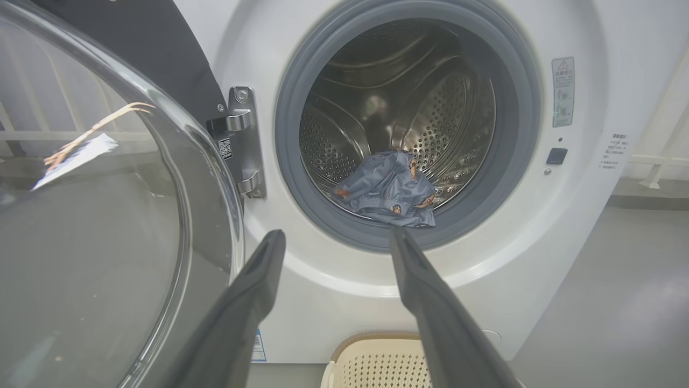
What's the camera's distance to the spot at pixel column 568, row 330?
25.5 in
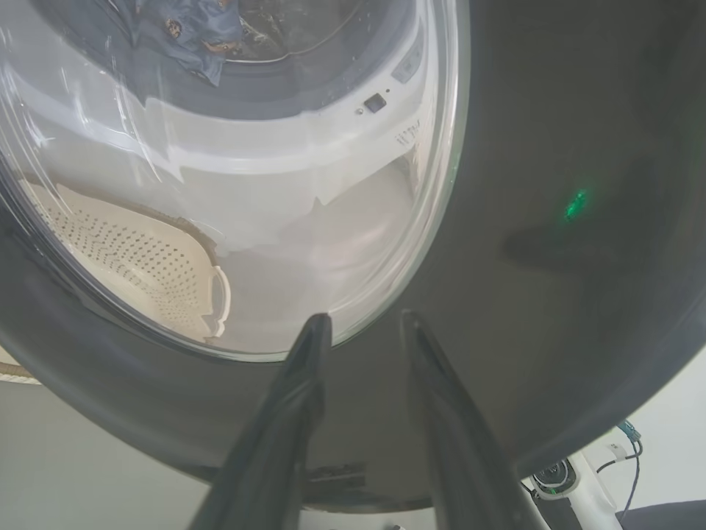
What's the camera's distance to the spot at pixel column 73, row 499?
17.3 in
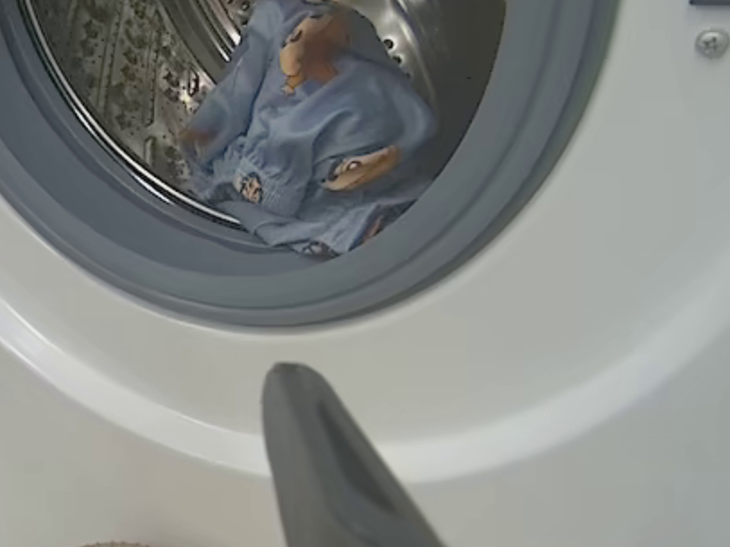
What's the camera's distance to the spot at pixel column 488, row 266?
15.0 in
